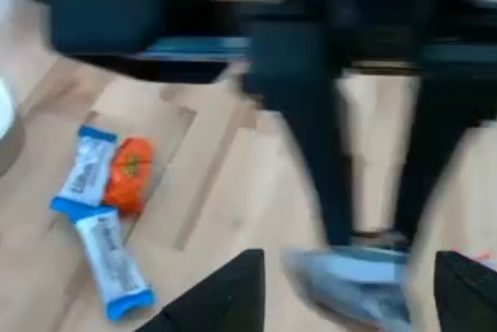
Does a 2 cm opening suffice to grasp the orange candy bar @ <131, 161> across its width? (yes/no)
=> no
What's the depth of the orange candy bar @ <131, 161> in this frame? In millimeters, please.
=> around 405 mm
